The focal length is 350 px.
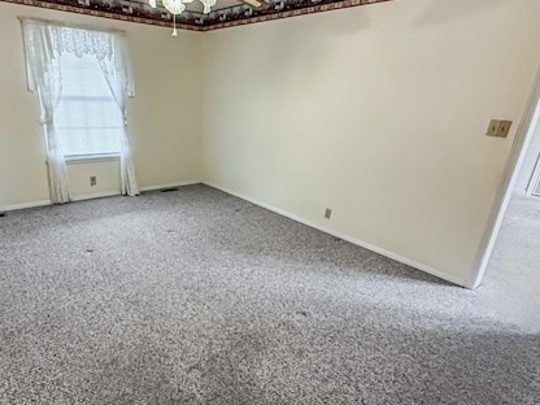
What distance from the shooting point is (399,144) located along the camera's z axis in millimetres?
3207

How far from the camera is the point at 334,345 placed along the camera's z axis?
207cm

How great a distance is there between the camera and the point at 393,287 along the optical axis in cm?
283

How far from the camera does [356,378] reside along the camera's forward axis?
1.83 metres

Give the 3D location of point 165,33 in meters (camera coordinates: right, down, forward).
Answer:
(-1.38, -2.17, 4.56)

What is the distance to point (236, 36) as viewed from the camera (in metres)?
4.49

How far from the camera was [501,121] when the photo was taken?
8.75 ft

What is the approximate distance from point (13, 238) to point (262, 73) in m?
3.19

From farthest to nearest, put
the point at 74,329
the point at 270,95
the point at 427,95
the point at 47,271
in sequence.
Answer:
the point at 270,95, the point at 427,95, the point at 47,271, the point at 74,329

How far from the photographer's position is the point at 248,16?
14.0ft

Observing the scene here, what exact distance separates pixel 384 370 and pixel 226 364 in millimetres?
856

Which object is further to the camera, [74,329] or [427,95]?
[427,95]

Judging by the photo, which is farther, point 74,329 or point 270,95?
point 270,95

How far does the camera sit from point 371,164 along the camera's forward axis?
3413 millimetres

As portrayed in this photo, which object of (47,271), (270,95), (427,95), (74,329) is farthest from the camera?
(270,95)

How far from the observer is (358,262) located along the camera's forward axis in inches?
126

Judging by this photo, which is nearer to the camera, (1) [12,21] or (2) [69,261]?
(2) [69,261]

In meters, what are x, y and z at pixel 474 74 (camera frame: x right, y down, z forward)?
(1.43, -0.89, 2.76)

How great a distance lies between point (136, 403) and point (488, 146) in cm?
283

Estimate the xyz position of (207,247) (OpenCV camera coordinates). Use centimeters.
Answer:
(-61, 43, 323)

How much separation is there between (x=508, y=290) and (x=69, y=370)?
316 centimetres

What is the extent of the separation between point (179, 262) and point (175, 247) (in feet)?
1.04

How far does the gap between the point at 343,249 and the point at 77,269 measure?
238 centimetres
